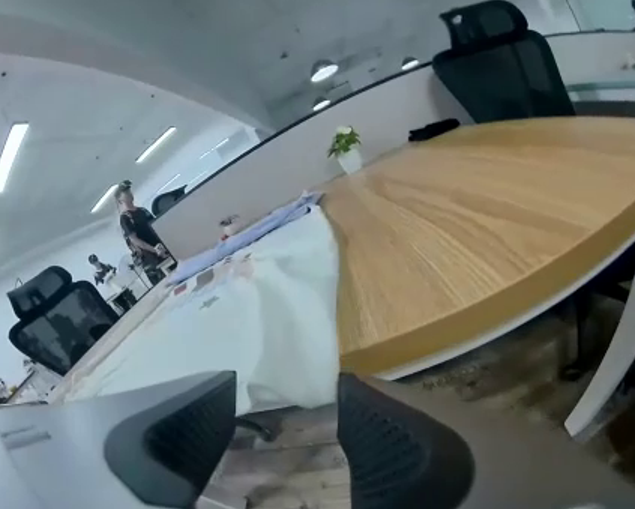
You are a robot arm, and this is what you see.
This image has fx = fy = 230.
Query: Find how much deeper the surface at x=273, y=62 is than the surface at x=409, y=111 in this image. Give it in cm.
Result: 312.3
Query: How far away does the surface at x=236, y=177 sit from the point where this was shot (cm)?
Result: 83.0
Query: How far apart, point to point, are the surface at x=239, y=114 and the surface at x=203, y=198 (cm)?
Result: 347.0
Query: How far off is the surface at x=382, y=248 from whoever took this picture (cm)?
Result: 19.3
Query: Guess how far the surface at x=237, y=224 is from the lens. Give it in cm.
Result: 80.6
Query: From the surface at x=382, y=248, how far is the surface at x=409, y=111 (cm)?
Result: 81.4
